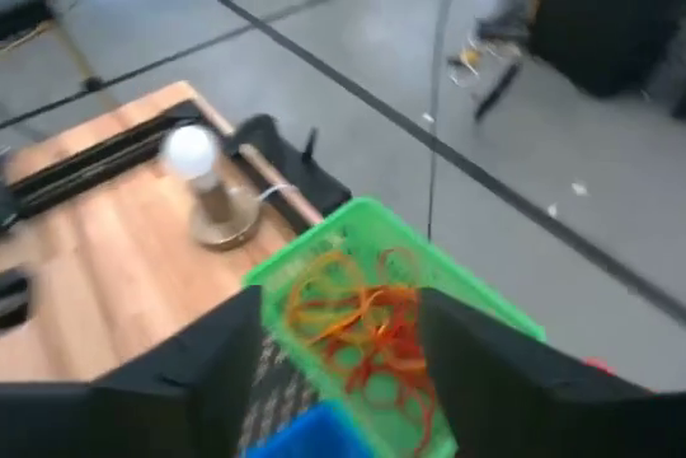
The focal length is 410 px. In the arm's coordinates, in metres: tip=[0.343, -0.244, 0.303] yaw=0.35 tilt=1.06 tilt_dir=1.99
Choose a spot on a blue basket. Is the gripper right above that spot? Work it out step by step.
Blue basket: at (319, 434)
Going straight down, the gripper lands at: (361, 430)
Offset right in the picture ≈ -0.022 m
Offset up in the picture ≈ 0.001 m
Picture right, in the arm's axes = (cos(yaw), sin(yaw)) = (cos(0.35), sin(0.35)) = (0.939, 0.343)
Picture up, in the arm's axes = (-sin(yaw), cos(yaw)) = (-0.343, 0.939)
Move = offset right × picture right + offset up × picture up = -0.022 × (0.939, 0.343) + 0.001 × (-0.343, 0.939) = (-0.021, -0.007) m
New position = tip + move = (0.343, -0.244) + (-0.021, -0.007) = (0.322, -0.251) m
Distance to move = √((-0.021)² + (-0.007)²) = 0.022 m
Lined up (within 0.02 m)? 0.022 ≥ 0.02, so no
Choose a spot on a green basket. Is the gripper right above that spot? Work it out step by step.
Green basket: at (361, 229)
Going straight down, the gripper lands at: (361, 430)
Offset right in the picture ≈ 0.010 m
Offset up in the picture ≈ 0.144 m
Picture right, in the arm's axes = (cos(yaw), sin(yaw)) = (cos(0.35), sin(0.35)) = (0.939, 0.343)
Picture up, in the arm's axes = (-sin(yaw), cos(yaw)) = (-0.343, 0.939)
Move = offset right × picture right + offset up × picture up = 0.010 × (0.939, 0.343) + 0.144 × (-0.343, 0.939) = (-0.040, 0.139) m
New position = tip + move = (0.343, -0.244) + (-0.040, 0.139) = (0.303, -0.105) m
Distance to move = √((-0.040)² + 0.139²) = 0.145 m
Lined up (within 0.02 m)? 0.145 ≥ 0.02, so no
